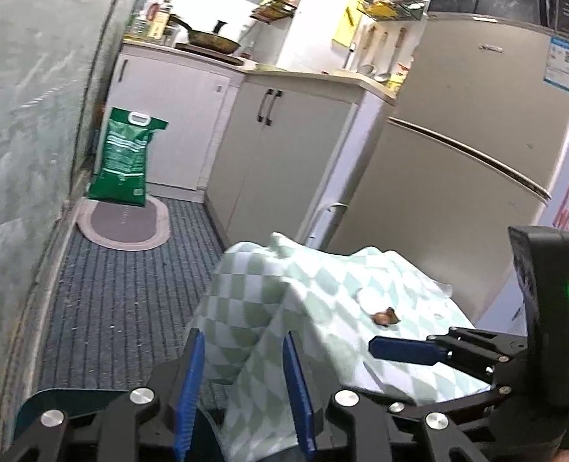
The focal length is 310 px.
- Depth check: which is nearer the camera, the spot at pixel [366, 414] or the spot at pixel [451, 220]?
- the spot at pixel [366, 414]
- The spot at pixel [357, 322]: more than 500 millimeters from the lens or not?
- no
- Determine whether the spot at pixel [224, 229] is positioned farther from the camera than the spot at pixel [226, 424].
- yes
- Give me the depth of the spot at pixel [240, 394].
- 319 millimeters
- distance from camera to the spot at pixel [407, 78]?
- 605 millimeters
